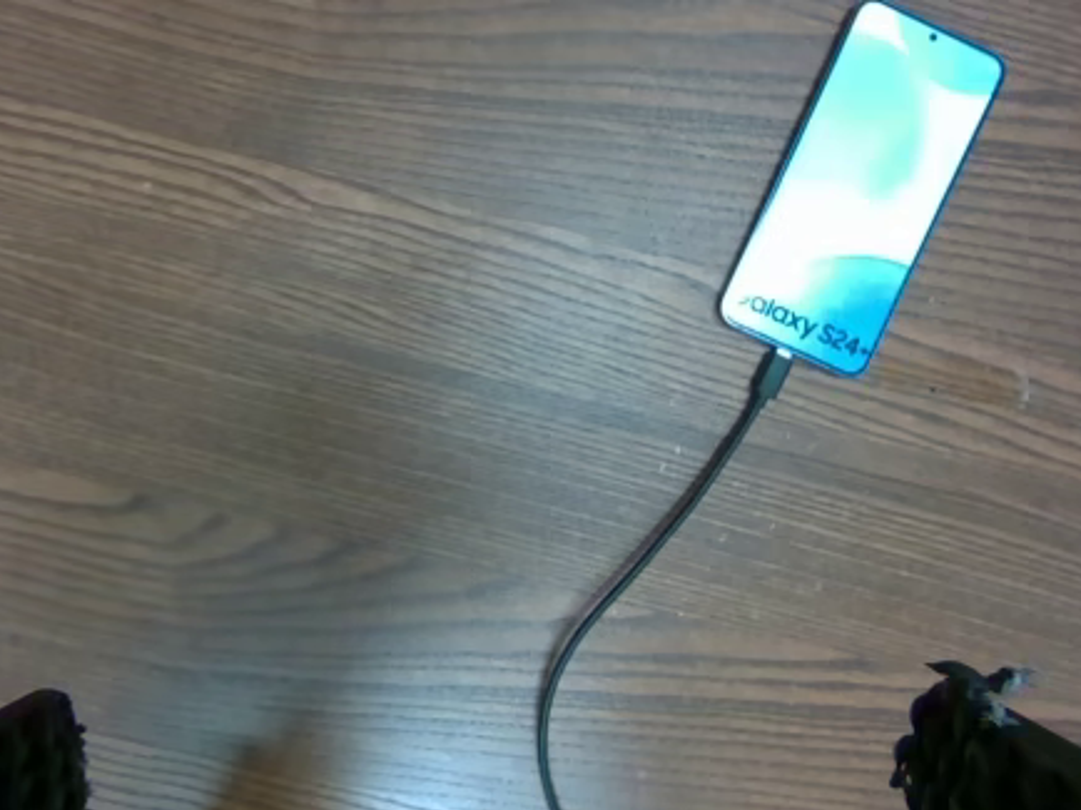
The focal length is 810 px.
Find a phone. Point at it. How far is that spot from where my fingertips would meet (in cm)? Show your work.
Where the fingertips would meet: pixel (464, 737), depth ≈ 9.5 cm
Phone: pixel (878, 153), depth ≈ 36.4 cm
Ahead = object depth - fingertip depth = 36.4 - 9.5 = 26.9 cm
Right of the fingertips ≈ 18.4 cm
Down from the fingertips ≈ -16.8 cm
Straight-line distance = sqrt(ahead^2 + right^2 + down^2) = sqrt(26.9^2 + 18.4^2 + (-16.8)^2) = 36.7 cm
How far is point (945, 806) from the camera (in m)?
0.088
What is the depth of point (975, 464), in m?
0.389
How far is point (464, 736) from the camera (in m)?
0.395
